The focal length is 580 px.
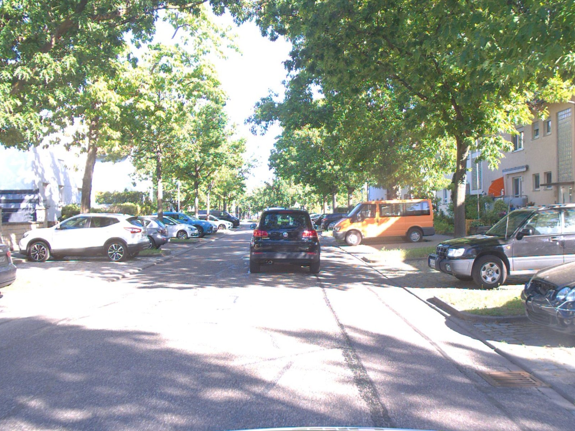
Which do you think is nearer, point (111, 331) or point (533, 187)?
point (111, 331)

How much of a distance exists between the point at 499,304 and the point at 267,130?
85.1ft

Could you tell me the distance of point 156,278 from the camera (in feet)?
47.8

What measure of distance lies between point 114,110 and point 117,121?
600 cm

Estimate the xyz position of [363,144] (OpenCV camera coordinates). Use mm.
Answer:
(3925, -3460, 29636)

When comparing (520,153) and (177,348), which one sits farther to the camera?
(520,153)

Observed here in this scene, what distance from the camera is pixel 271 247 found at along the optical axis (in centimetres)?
1418

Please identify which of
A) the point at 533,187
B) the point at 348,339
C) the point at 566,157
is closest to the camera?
the point at 348,339

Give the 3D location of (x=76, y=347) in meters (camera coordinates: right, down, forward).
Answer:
(-2.47, 1.48, 6.90)

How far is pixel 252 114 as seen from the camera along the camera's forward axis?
105ft

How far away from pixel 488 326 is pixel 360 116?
68.5 ft

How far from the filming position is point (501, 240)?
11432mm

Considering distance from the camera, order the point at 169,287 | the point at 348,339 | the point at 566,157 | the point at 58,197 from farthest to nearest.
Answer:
the point at 58,197 > the point at 566,157 > the point at 169,287 > the point at 348,339

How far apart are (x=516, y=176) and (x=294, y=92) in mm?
16754

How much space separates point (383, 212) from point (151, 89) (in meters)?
12.4

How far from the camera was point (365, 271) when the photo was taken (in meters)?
15.1

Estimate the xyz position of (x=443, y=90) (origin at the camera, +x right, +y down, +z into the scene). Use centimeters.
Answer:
(490, -374, 1810)

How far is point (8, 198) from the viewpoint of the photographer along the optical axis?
89.7ft

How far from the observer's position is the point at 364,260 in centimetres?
1873

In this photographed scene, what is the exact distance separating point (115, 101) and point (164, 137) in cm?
818

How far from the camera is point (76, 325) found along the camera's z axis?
841 cm

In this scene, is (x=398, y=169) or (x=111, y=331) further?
(x=398, y=169)

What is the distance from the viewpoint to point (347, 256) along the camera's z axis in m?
20.0
